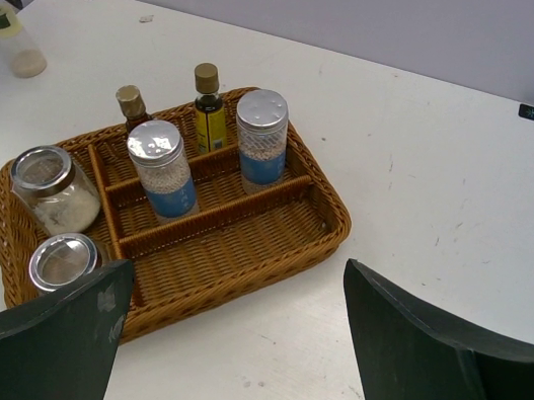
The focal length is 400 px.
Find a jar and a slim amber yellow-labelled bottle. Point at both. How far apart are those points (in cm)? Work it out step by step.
Jar: pixel (52, 185), depth ≈ 44.8 cm
Slim amber yellow-labelled bottle: pixel (209, 104), depth ≈ 49.7 cm
Difference in the image plane ≈ 20.3 cm
Depth difference = 49.7 - 44.8 = 4.9 cm
Total distance = √(difference in the image plane² + depth difference²) = √(20.3² + 4.9²) = 20.9 cm
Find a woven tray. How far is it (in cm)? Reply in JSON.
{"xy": [245, 243], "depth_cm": 52.1}
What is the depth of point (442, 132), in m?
0.629
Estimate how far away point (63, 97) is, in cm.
68.8
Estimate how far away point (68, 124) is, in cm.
65.4
